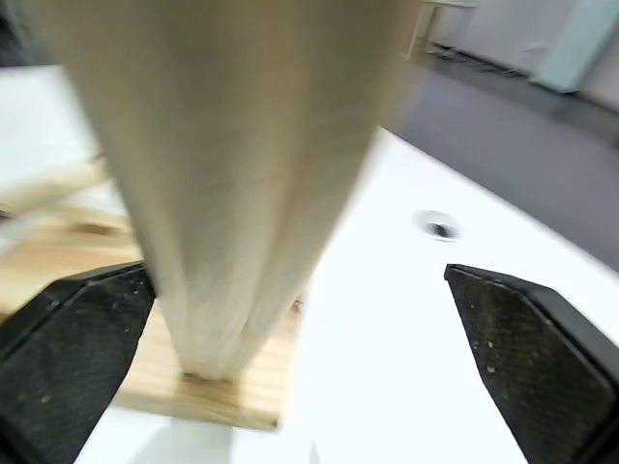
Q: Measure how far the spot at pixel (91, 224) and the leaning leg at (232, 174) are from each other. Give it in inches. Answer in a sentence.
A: The vector from the spot at pixel (91, 224) to the leaning leg at (232, 174) has a length of 10.8 in.
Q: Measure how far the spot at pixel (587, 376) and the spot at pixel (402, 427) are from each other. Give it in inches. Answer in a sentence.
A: The vector from the spot at pixel (587, 376) to the spot at pixel (402, 427) has a length of 7.1 in.
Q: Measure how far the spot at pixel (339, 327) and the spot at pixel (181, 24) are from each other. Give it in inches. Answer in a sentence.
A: The vector from the spot at pixel (339, 327) to the spot at pixel (181, 24) has a length of 9.2 in.
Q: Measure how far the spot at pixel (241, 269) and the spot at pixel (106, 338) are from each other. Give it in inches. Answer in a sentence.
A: The vector from the spot at pixel (241, 269) to the spot at pixel (106, 338) has a length of 1.4 in.
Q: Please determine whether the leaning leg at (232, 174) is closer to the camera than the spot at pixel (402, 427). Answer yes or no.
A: yes
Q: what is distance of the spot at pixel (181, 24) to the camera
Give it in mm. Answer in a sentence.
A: From the lens, the spot at pixel (181, 24) is about 32 mm away.
